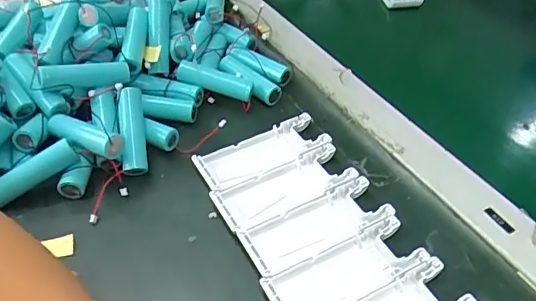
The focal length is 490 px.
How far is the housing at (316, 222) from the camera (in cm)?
33.2
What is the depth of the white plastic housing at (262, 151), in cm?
37.9
